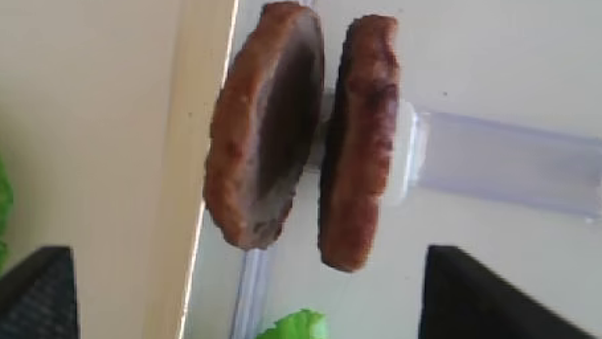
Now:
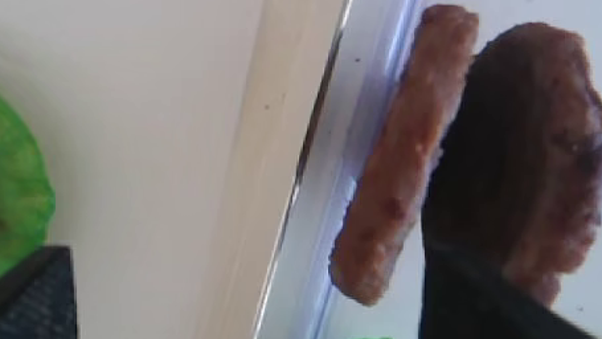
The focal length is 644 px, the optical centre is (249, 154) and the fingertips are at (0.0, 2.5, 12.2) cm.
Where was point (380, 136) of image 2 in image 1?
[220, 95]
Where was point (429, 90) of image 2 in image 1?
[253, 58]
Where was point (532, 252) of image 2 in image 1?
[346, 179]
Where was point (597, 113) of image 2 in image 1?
[386, 66]
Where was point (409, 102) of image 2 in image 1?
[238, 68]
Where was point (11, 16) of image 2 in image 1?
out of view
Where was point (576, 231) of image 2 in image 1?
[372, 156]
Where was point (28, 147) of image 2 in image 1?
out of view
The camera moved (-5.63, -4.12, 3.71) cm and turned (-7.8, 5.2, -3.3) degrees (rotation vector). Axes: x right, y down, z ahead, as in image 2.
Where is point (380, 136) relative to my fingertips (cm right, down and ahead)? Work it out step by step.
In image 1: (220, 95)
Lens distortion: small
Corrected for the turn = (220, 95) rotated by (7.8, -5.2, 3.3) degrees = (166, 1)
Shift in x = 166 − 380 = -214 px
Pixels from centre = 166 − 249 = -83 px
Depth = (focal length × move right − pixels from centre × move ahead) / shift = (644 × (-5.63) − (-83) × 3.71) / (-214) = (-3625.72 − (-307.93)) / (-214) = -3317.79 / (-214) = 15.5 cm
Right of the camera = (x − centre x) × depth / focal length = (380 − 249) × 15.5 / 644 = 3.2 cm
Down from the camera = (y − centre y) × depth / focal length = (136 − 154) × 15.5 / 644 = -0.4 cm
Offset = (right, down, depth) − fingertips = (3.2, -0.4, 15.5) − (0.0, 2.5, 12.2) = (3.2, -2.9, 3.3) cm
Between the fingers? no
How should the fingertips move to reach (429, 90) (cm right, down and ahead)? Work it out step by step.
In image 1: (253, 58)
Lens distortion: small
Corrected for the turn = (253, 58) rotated by (7.8, -5.2, 3.3) degrees = (202, -36)
Shift in x = 202 − 429 = -227 px
Pixels from centre = 202 − 249 = -47 px
Depth = (focal length × move right − pixels from centre × move ahead) / shift = (644 × (-5.63) − (-47) × 3.71) / (-227) = (-3625.72 − (-174.37)) / (-227) = -3451.35 / (-227) = 15.2 cm
Right of the camera = (x − centre x) × depth / focal length = (429 − 249) × 15.2 / 644 = 4.2 cm
Down from the camera = (y − centre y) × depth / focal length = (90 − 154) × 15.2 / 644 = -1.5 cm
Offset = (right, down, depth) − fingertips = (4.2, -1.5, 15.2) − (0.0, 2.5, 12.2) = (4.2, -4.0, 3.0) cm
Between the fingers? no
